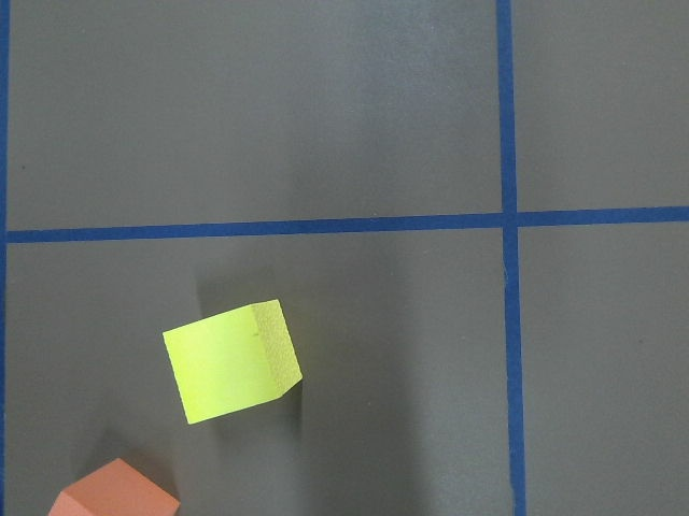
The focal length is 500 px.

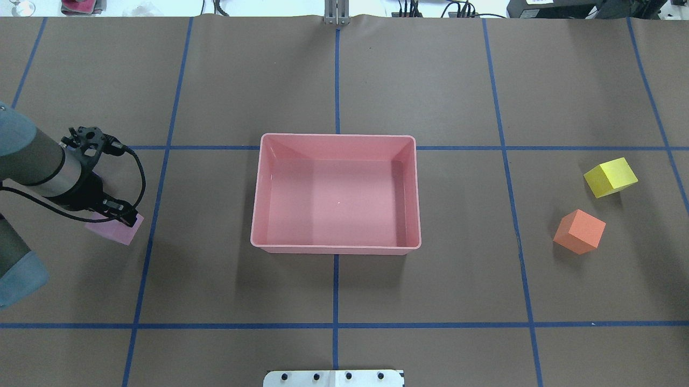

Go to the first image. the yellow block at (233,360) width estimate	0.08 m.
